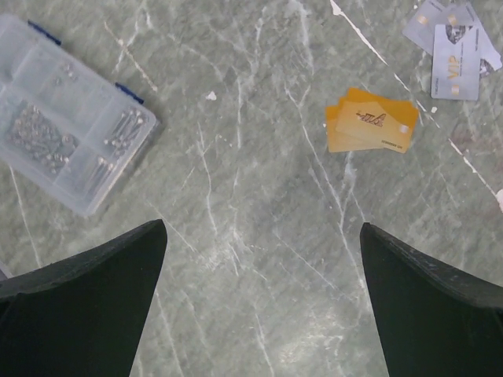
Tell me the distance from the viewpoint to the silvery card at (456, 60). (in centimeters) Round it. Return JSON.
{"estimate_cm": 39}

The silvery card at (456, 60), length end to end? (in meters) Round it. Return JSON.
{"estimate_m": 0.09}

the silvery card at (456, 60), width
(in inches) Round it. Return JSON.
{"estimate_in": 2}

